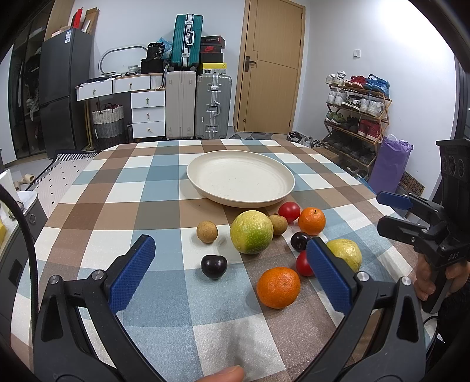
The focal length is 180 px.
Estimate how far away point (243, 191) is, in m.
0.36
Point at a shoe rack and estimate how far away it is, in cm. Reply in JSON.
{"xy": [357, 117], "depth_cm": 155.6}
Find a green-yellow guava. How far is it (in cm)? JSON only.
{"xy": [251, 232], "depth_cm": 20.5}
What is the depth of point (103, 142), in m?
1.78
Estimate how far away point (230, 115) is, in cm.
260.2
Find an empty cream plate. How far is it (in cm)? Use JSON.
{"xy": [241, 194], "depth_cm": 35.2}
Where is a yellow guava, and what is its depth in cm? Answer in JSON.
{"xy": [346, 252], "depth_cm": 16.6}
